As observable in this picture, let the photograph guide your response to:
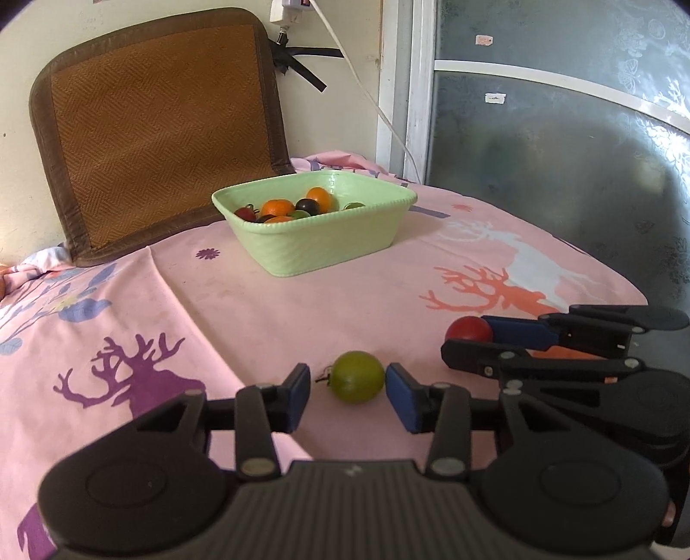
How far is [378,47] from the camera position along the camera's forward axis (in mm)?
537

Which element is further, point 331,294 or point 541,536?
point 331,294

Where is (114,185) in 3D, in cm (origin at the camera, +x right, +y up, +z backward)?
(-33.4, 15.6, -34.0)

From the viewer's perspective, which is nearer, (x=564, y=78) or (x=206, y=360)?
(x=206, y=360)

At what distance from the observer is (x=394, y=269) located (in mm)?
280

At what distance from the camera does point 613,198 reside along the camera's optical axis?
1.199ft

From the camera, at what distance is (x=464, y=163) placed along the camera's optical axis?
0.565m

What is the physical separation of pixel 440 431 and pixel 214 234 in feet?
1.132

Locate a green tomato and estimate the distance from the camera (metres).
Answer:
(357,376), 0.146 metres

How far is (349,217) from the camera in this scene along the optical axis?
245 millimetres

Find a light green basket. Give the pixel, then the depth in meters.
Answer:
(319, 241), 0.250 meters

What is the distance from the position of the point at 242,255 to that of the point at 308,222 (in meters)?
0.105

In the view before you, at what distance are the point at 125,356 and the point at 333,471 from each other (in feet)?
0.622

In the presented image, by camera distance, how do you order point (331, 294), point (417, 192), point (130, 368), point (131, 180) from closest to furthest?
point (130, 368)
point (331, 294)
point (131, 180)
point (417, 192)

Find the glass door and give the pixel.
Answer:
(561, 142)

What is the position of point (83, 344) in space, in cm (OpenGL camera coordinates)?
(-20.5, -3.7, -17.9)

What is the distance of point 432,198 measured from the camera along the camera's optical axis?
466 millimetres

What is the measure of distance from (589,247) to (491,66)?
357 mm

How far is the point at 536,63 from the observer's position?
1.175 feet

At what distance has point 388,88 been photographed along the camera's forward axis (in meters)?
0.579
